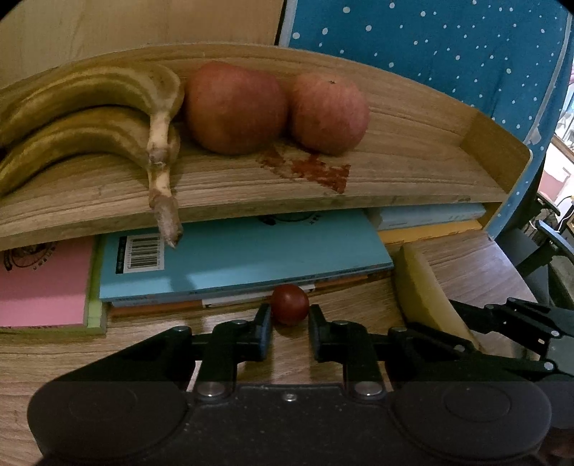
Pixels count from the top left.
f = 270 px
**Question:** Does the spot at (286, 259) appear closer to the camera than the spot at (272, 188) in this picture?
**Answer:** no

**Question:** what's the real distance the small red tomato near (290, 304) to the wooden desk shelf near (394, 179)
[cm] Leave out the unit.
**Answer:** 12.9

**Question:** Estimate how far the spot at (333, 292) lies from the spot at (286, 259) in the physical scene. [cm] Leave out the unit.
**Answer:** 4.5

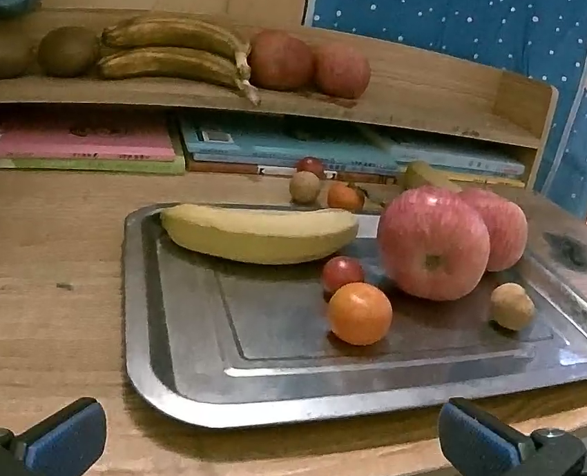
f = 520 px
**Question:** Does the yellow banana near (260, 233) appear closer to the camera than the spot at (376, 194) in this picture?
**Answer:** yes

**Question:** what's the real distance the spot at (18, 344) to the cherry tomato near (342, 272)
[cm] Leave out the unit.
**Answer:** 17.4

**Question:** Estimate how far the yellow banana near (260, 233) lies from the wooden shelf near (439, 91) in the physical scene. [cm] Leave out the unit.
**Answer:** 44.2

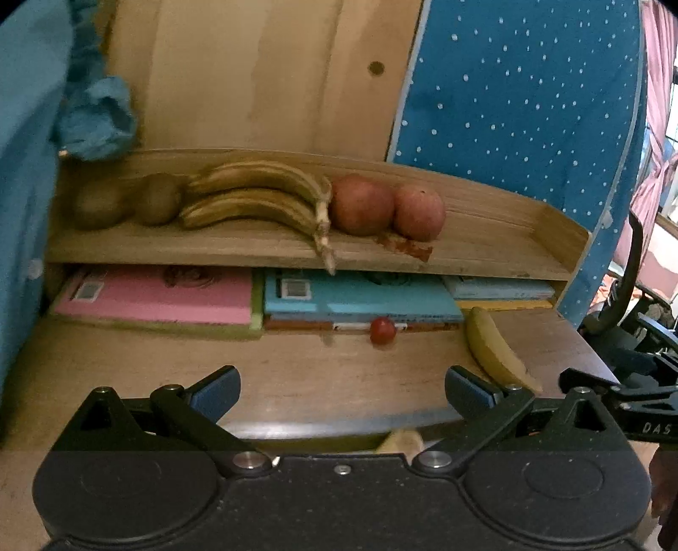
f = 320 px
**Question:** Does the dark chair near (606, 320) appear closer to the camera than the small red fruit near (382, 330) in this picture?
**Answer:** no

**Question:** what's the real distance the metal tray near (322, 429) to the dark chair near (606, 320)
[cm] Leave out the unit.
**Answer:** 112.4

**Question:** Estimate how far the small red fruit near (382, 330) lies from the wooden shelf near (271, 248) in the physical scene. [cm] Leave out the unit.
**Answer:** 12.7

